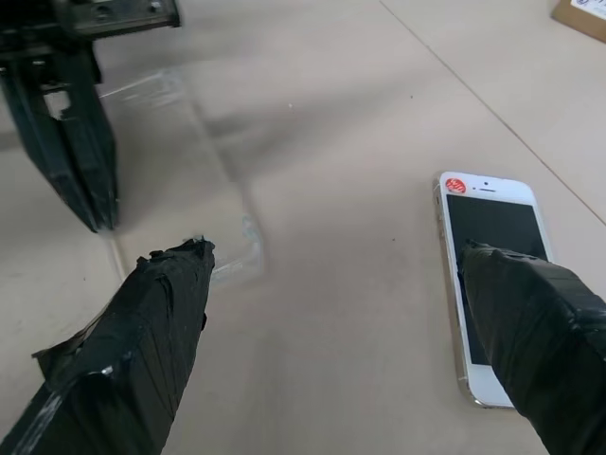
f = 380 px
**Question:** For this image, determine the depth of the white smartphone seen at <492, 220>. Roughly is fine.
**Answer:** The camera is 8 in from the white smartphone seen at <492, 220>.

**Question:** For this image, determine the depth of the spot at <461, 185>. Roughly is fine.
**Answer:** The camera is 8 in from the spot at <461, 185>.

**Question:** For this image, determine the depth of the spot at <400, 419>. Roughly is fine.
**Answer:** The camera is 6 in from the spot at <400, 419>.

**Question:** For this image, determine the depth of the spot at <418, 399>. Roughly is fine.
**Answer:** The camera is 6 in from the spot at <418, 399>.

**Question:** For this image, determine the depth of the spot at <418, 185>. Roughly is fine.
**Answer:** The camera is 8 in from the spot at <418, 185>.

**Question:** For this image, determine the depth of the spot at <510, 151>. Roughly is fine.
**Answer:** The camera is 9 in from the spot at <510, 151>.

